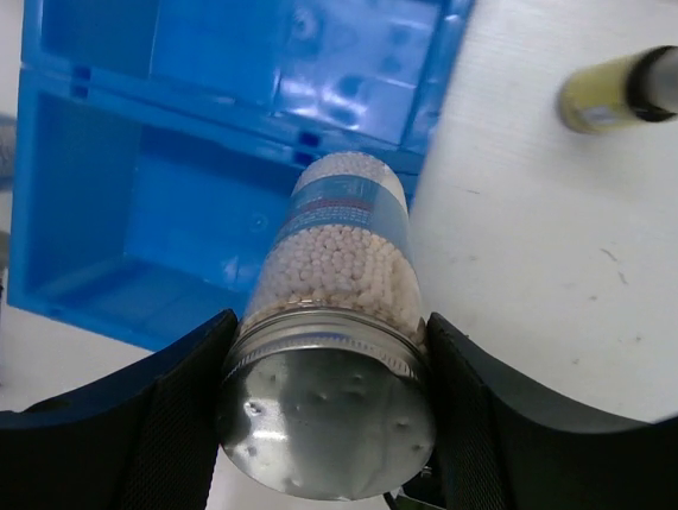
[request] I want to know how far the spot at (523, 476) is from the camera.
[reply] Roughly 6.4 cm.
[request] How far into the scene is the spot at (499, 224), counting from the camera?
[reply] 35.9 cm from the camera.
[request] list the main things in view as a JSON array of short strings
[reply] ["jar of small pale beads", "blue box", "small yellow bottle", "white work surface", "black gripper fingers"]
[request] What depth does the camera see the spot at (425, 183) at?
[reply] Depth: 36.1 cm.
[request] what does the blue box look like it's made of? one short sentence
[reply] The blue box looks like it's made of smooth, shiny plastic.
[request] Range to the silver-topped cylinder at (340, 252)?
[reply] It's roughly 13.6 cm from the lens.
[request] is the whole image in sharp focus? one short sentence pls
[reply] No, the image is a bit soft, and the small bottle at the upper right is blurry.
